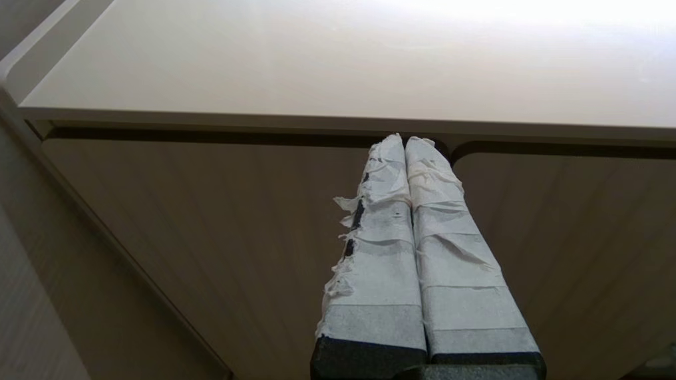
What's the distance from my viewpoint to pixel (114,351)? About 74.7 centimetres.
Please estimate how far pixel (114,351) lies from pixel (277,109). About 58.1 centimetres.
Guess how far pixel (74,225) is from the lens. About 64.5 centimetres.
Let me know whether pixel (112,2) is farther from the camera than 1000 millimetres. No.
